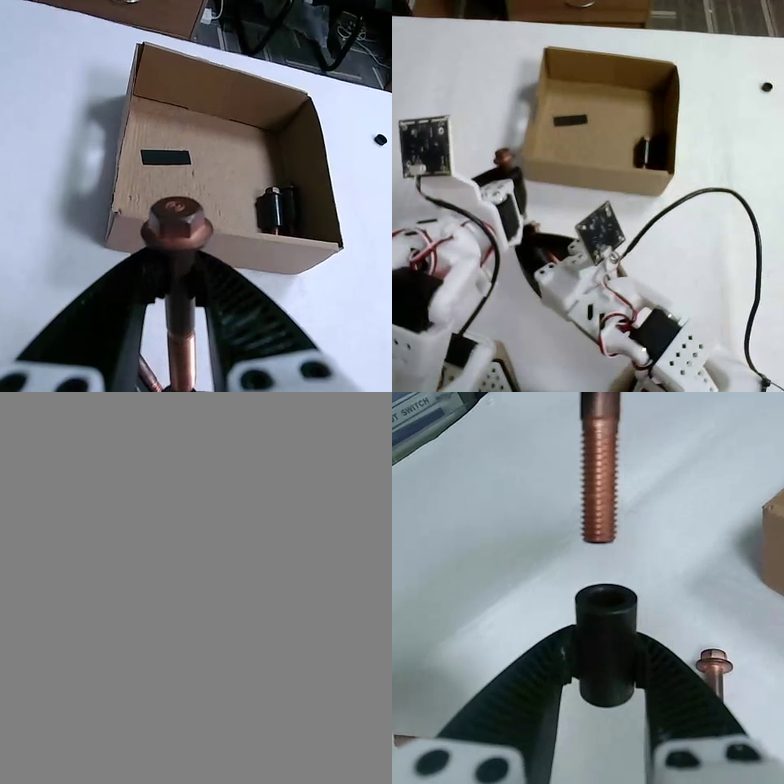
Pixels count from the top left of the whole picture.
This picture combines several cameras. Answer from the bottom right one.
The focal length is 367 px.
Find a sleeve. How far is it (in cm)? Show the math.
Pixel: (606, 641)
Edge pixels: (596, 705), (612, 585)
Apparent span = √((612 − 596)² + (705 − 585)²) = 121 px
Physical span ≈ 4.4 cm
Distance = focal length × physical span / apparent span = 367 × 4.4 / 121 = 13.3 cm
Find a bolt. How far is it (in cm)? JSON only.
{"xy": [599, 482], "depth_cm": 9.2}
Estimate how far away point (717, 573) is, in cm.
26.3
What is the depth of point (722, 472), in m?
0.34
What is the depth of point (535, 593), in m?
0.29
